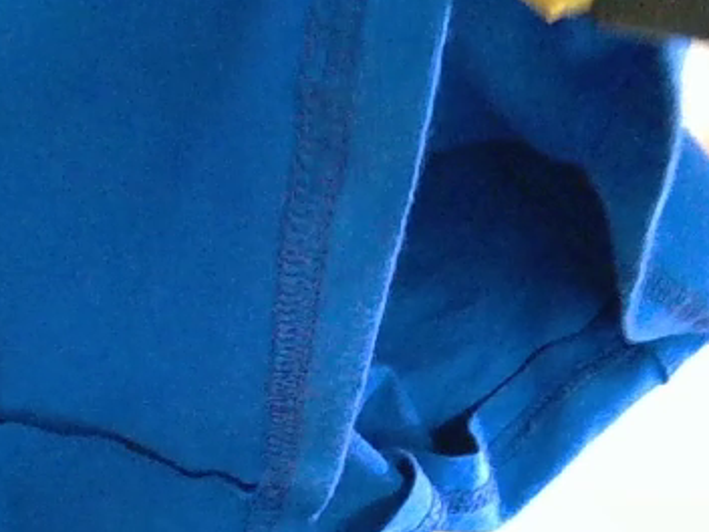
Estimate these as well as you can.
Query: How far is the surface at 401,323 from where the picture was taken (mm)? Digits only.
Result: 257
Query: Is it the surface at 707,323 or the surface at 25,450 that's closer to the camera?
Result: surface at 25,450
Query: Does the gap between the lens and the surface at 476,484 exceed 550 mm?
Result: No.
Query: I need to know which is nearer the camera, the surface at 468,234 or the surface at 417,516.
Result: surface at 417,516
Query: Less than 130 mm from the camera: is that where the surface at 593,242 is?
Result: No.
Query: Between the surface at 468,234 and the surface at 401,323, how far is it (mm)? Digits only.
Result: 40
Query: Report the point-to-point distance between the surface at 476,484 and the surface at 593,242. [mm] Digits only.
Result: 98
